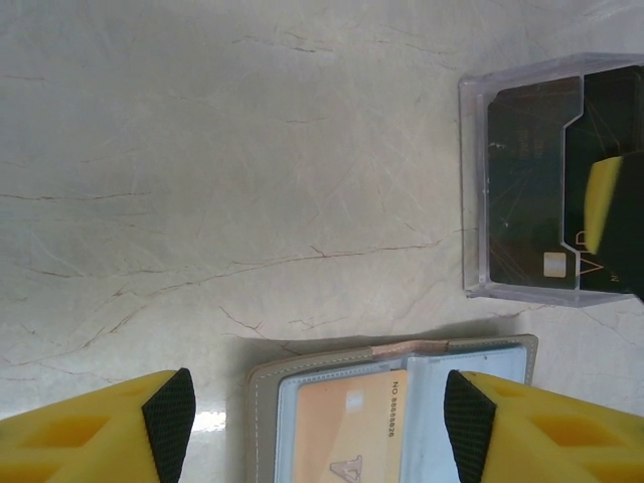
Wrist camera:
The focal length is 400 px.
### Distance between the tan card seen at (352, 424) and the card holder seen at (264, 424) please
0.037 m.

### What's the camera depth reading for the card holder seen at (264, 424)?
0.155 m.

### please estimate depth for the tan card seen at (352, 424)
0.163 m.

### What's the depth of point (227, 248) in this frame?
0.144 m.

